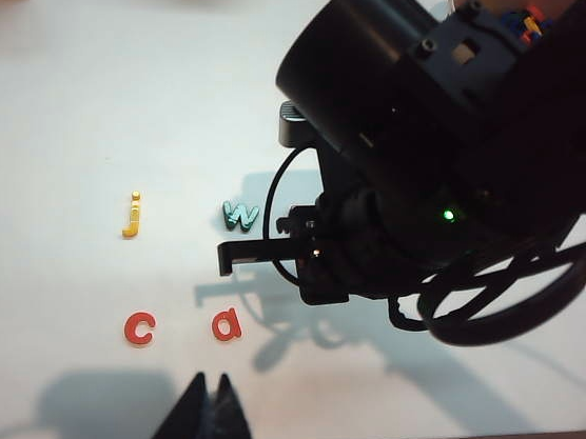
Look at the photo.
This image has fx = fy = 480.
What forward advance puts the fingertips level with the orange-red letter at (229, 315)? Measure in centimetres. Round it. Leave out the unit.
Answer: 23
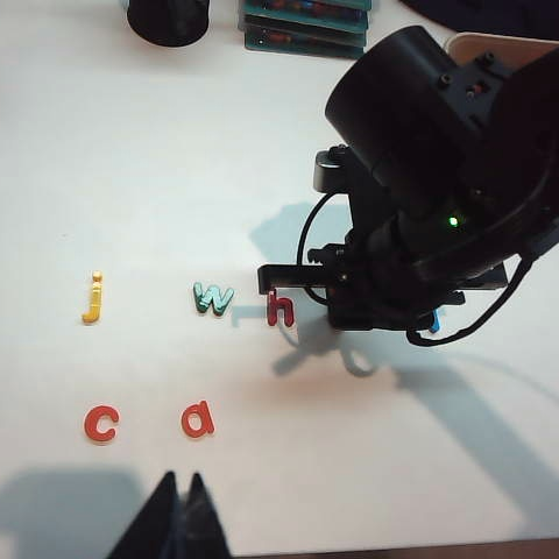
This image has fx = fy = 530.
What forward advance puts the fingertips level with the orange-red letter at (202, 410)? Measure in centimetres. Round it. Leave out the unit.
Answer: 22
